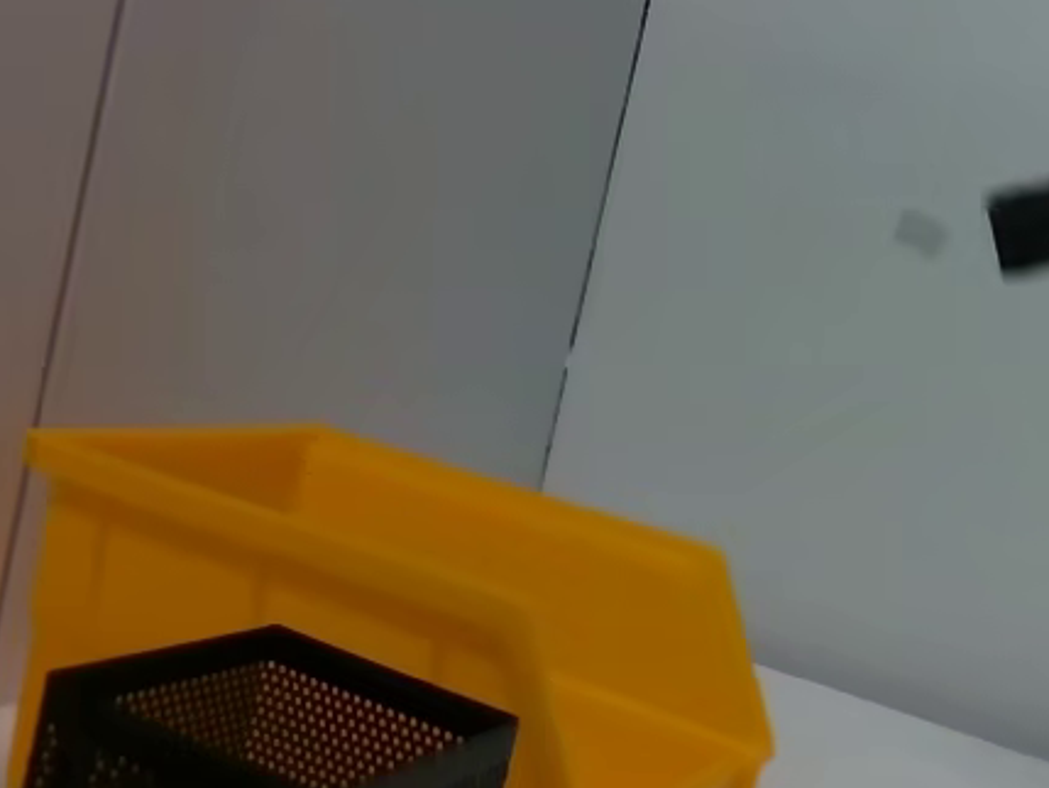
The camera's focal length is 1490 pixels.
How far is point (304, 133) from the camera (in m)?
0.65
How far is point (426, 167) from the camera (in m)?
0.74
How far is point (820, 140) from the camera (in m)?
0.90
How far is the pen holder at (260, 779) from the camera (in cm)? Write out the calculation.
Physical span ≈ 9.8 cm
Edge pixels: (30, 769), (509, 769)
Span in the image = 509 - 30 = 479 px
Depth = focal length · physical span / span in the image = 1490 · 9.8 / 479 = 30.5 cm
